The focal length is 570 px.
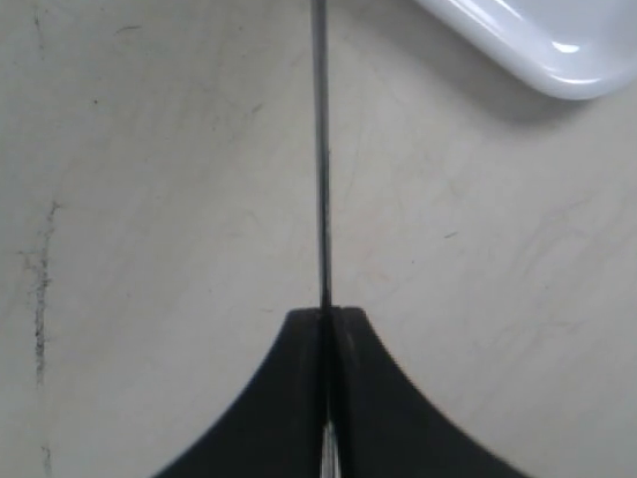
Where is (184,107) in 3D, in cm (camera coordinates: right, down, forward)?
(-4.4, -4.3, 18.2)

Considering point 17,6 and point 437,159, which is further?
point 437,159

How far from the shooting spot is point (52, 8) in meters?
0.168

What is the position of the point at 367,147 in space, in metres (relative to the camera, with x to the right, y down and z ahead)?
(0.017, -0.032, 0.194)

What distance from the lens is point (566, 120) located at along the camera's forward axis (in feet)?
0.655

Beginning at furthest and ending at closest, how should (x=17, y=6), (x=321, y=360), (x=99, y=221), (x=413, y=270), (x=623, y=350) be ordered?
(x=623, y=350) → (x=413, y=270) → (x=99, y=221) → (x=17, y=6) → (x=321, y=360)

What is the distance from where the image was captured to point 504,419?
0.773 feet

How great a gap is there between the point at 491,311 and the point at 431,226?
0.042m

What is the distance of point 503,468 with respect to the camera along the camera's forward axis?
6.6cm

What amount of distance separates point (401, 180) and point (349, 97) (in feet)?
0.114

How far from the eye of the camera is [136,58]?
0.576 ft

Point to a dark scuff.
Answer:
[42,283]

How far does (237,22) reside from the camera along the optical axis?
0.176m

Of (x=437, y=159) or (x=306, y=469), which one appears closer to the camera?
(x=306, y=469)

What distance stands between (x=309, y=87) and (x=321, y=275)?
0.067m

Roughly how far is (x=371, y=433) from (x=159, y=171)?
0.447ft

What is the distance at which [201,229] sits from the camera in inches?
7.69

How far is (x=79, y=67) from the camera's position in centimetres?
17.5
